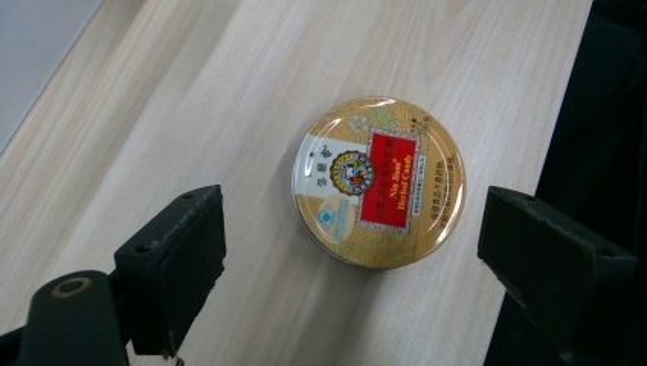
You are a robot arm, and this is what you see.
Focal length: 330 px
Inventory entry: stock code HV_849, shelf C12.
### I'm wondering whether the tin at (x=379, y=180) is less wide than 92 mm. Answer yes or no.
Yes.

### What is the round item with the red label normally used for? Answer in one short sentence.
It is used to store and carry herbal candies.

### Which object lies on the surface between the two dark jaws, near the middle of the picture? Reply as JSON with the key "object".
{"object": "round tin"}

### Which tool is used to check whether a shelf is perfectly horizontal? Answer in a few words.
A spirit level

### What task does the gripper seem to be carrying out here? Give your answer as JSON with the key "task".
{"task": "reaching to grasp the round item on the table"}

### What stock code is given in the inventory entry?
HV_849

